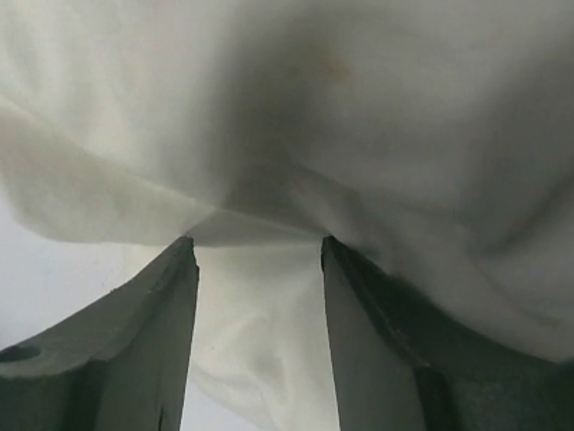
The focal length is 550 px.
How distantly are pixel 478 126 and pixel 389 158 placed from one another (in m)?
0.02

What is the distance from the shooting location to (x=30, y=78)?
0.17 metres

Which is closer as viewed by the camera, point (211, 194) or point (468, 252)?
point (468, 252)

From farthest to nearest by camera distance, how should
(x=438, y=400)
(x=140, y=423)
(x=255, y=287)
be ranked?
(x=255, y=287) > (x=140, y=423) > (x=438, y=400)

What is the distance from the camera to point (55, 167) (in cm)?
18.5

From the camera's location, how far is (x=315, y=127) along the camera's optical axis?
0.442 feet

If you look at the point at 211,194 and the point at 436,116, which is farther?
the point at 211,194

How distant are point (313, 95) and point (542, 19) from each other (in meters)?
0.05

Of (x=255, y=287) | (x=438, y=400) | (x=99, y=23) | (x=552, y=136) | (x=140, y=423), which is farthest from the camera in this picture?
(x=255, y=287)

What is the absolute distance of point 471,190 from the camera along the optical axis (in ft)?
0.39

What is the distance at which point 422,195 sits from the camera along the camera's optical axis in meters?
0.13

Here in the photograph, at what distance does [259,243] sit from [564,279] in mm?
86

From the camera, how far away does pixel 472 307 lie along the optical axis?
12.9 cm

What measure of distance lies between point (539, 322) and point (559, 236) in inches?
0.82

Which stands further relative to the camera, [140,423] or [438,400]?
[140,423]

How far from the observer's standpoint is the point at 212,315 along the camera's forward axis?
0.635 feet

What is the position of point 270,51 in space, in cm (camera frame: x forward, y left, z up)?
(13.1, 0.4, 4.0)

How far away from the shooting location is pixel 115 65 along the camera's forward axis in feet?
0.52

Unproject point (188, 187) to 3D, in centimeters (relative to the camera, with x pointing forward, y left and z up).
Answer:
(16.4, 3.0, 0.9)

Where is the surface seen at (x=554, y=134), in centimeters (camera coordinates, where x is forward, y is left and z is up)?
(10.8, -5.2, 1.6)

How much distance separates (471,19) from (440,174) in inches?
1.29

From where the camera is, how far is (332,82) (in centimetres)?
12.7

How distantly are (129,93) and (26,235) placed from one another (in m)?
0.29
